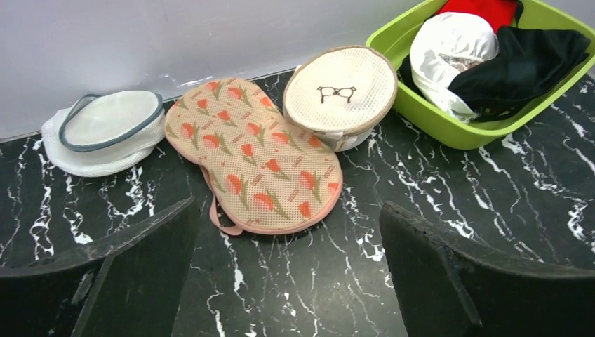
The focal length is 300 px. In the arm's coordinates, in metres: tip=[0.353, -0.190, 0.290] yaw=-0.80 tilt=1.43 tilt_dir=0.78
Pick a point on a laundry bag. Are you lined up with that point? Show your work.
Laundry bag: at (271, 168)
Spot straight below the gripper: (295, 300)
Gap right in the image ≈ -0.032 m
Gap up in the image ≈ 0.165 m
Image right, in the arm's axes = (cos(yaw), sin(yaw)) = (cos(-0.80), sin(-0.80)) = (0.697, -0.717)
Image up, in the arm's axes = (-sin(yaw), cos(yaw)) = (0.717, 0.697)
Move = gap right · image right + gap up · image up = -0.032 · (0.697, -0.717) + 0.165 · (0.717, 0.697) = (0.096, 0.138) m
Target = tip + move = (0.353, -0.190) + (0.096, 0.138) = (0.449, -0.052) m
Distance to move = √(0.096² + 0.138²) = 0.168 m
Lined up (within 0.02 m)? 0.168 ≥ 0.02, so no
